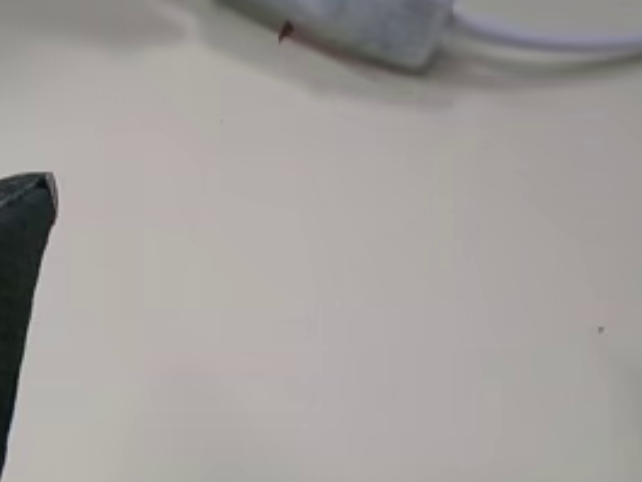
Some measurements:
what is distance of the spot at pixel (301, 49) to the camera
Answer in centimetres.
22.6cm
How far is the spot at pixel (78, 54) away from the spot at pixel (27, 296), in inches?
5.7in
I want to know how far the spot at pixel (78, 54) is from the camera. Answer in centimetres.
22.8cm
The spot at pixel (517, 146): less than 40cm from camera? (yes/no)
yes
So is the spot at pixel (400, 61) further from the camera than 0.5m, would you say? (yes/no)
no
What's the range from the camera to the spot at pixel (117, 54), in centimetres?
22.8cm
